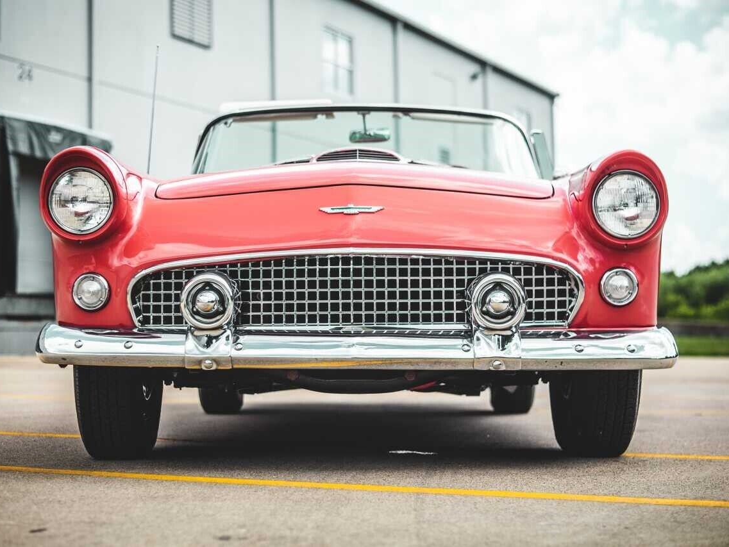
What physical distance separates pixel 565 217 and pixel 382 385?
2.81 ft

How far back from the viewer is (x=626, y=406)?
3202 millimetres

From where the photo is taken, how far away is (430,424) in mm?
4783

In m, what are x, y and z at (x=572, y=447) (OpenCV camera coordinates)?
(0.80, 0.67, 3.44)

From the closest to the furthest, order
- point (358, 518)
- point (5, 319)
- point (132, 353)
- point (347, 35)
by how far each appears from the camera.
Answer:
point (358, 518) < point (132, 353) < point (5, 319) < point (347, 35)

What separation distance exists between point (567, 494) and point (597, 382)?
67 cm

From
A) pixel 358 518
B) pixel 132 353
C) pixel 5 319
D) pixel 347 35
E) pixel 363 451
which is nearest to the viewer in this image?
pixel 358 518

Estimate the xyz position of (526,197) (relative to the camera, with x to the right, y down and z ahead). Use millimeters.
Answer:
(572, -269, 3146)

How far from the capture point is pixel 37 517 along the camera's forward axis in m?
2.25

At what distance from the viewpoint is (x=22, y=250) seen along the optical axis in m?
11.1

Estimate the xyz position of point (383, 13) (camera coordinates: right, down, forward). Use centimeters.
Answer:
(37, -502, 1715)

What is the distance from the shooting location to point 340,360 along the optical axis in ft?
9.27

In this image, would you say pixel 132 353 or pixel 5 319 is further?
pixel 5 319

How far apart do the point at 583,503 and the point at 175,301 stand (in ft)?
4.84

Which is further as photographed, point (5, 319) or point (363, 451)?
point (5, 319)

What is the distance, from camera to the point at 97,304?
9.95 ft

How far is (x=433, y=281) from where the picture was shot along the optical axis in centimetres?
302

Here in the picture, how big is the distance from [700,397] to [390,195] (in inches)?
175

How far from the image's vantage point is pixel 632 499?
259cm

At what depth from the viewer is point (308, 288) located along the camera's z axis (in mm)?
3009

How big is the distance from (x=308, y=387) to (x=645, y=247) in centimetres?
127

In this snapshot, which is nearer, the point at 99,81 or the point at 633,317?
the point at 633,317

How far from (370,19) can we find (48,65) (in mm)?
7513
